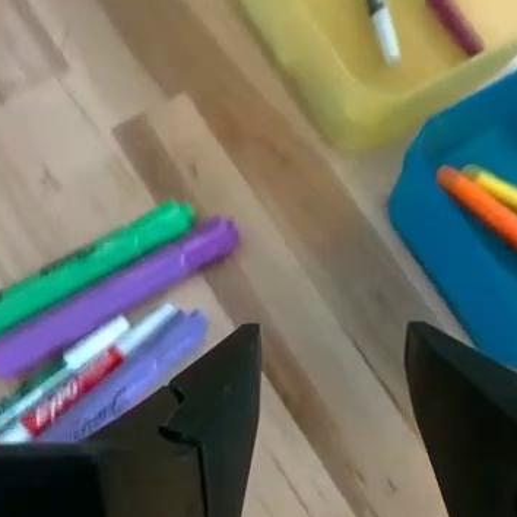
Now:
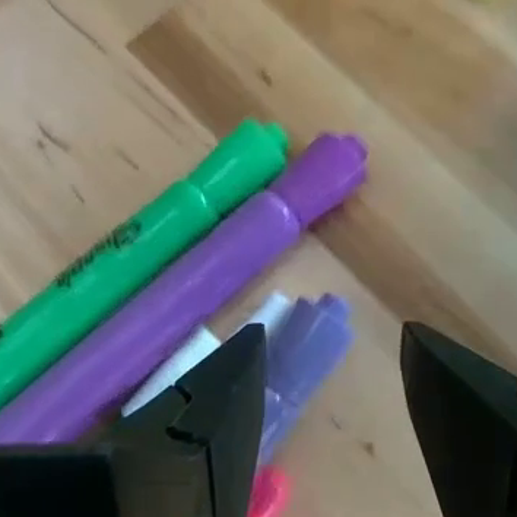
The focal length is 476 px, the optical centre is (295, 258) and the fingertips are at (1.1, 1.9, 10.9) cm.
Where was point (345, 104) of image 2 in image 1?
[237, 198]
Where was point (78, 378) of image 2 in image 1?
[41, 330]
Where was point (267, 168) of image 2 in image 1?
[176, 231]
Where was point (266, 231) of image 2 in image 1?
[168, 266]
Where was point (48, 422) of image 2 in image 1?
[20, 352]
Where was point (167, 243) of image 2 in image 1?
[109, 262]
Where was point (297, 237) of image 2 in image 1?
[187, 272]
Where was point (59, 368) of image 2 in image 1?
[31, 323]
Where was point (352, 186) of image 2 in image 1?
[225, 250]
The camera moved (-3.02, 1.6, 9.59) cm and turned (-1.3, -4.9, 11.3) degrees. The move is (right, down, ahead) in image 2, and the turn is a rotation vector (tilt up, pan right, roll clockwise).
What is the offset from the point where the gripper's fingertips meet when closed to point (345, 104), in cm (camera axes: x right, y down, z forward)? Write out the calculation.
Match in image 1: (237, 198)
Lens distortion: small
Corrected for the turn = (237, 198) rotated by (1.3, 4.9, -11.3) degrees = (266, 196)
Parallax in y = 196 - 104 = 92 px
Pixels from centre = 196 - 258 = -62 px
Depth = (focal length * move down - pixels from centre * move ahead) / parallax = (476 * 1.6 - (-62) * 9.59) / 92 = (761.6 - (-594.58)) / 92 = 1356.18 / 92 = 14.7 cm
Right of the camera = (x - centre x) * depth / focal length = (345 - 295) * 14.7 / 476 = 1.5 cm
Down from the camera = (y - centre y) * depth / focal length = (104 - 258) * 14.7 / 476 = -4.8 cm
From the fingertips = (right, down, depth) - fingertips = (1.5, -4.8, 14.7) - (1.1, 1.9, 10.9) = (0.4, -6.7, 3.8) cm
If I closed now, would that point be between the fingertips? no
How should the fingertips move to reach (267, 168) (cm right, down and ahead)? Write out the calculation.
Match in image 1: (176, 231)
Lens distortion: small
Corrected for the turn = (176, 231) rotated by (1.3, 4.9, -11.3) degrees = (214, 240)
Parallax in y = 240 - 168 = 72 px
Pixels from centre = 240 - 258 = -18 px
Depth = (focal length * move down - pixels from centre * move ahead) / parallax = (476 * 1.6 - (-18) * 9.59) / 72 = (761.6 - (-172.62)) / 72 = 934.22 / 72 = 13.0 cm
Right of the camera = (x - centre x) * depth / focal length = (267 - 295) * 13.0 / 476 = -0.8 cm
Down from the camera = (y - centre y) * depth / focal length = (168 - 258) * 13.0 / 476 = -2.5 cm
From the fingertips = (right, down, depth) - fingertips = (-0.8, -2.5, 13.0) - (1.1, 1.9, 10.9) = (-1.9, -4.4, 2.1) cm
If I closed now, would that point be between the fingertips? no
